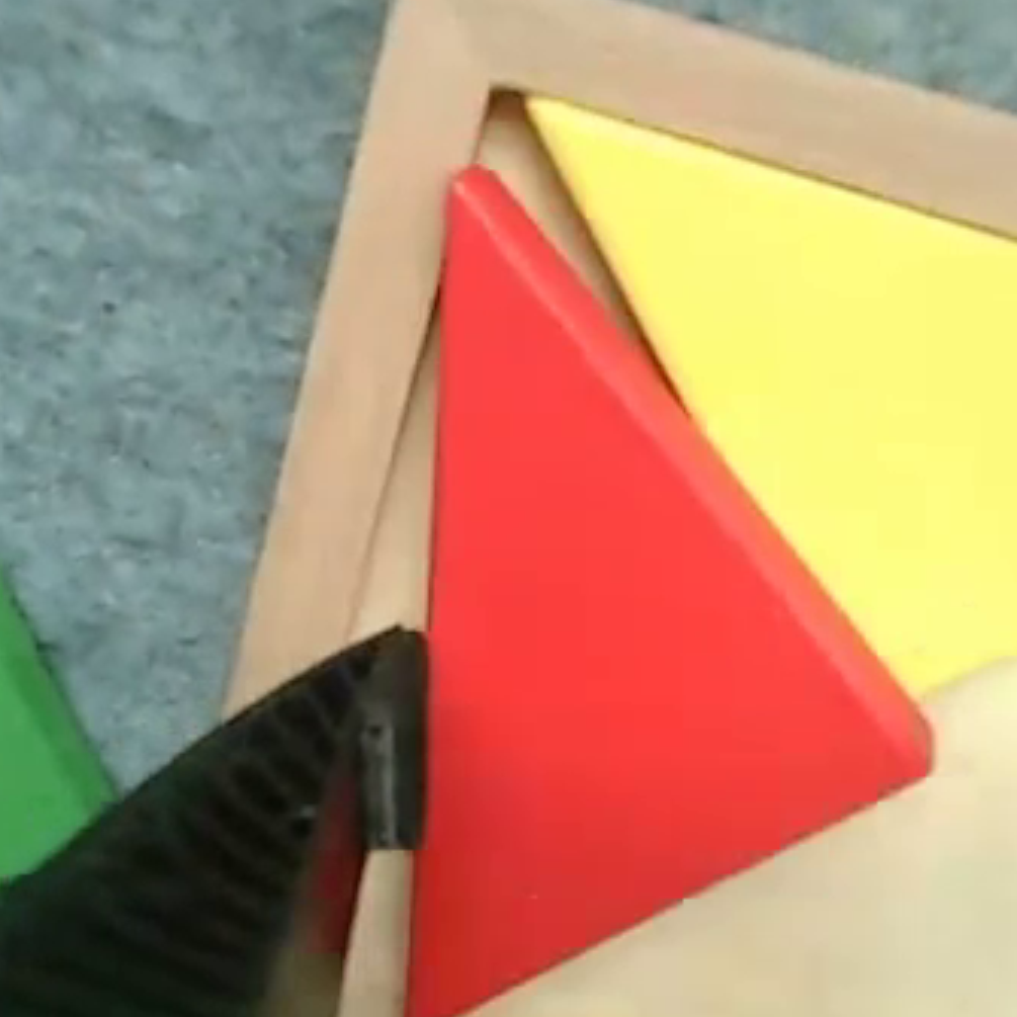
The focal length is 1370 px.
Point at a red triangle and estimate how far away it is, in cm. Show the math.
Pixel: (660, 708)
Edges: (432, 600), (844, 621)
Size in the image = sqrt((844 - 432)^2 + (621 - 600)^2) = 413 px
Physical size ≈ 3.8 cm
Distance = focal length * physical size / size in the image = 1370 * 3.8 / 413 = 12.6 cm
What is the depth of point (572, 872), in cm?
13.3
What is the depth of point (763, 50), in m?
0.12
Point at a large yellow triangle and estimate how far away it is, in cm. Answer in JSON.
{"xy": [997, 435], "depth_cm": 12.5}
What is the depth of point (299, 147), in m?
0.13
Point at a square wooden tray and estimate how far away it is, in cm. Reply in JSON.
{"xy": [963, 960], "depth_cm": 15.2}
